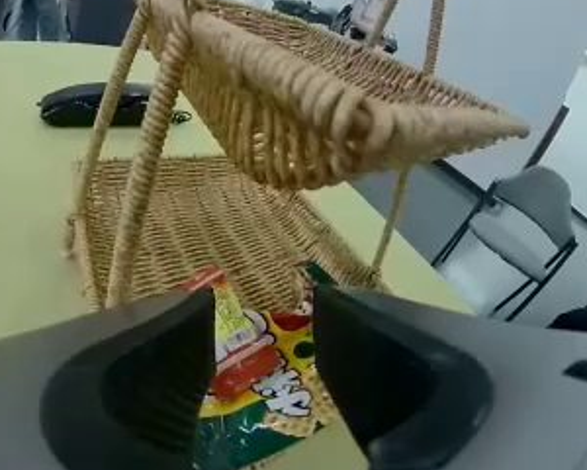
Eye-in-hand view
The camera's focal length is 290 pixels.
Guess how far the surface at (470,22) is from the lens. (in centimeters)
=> Approx. 234 cm.
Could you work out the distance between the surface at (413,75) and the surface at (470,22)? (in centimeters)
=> Approx. 346 cm.
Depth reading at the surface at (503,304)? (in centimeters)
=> Approx. 162 cm.
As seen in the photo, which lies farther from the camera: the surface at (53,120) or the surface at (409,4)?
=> The surface at (409,4).
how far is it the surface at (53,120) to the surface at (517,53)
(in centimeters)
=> Approx. 350 cm.
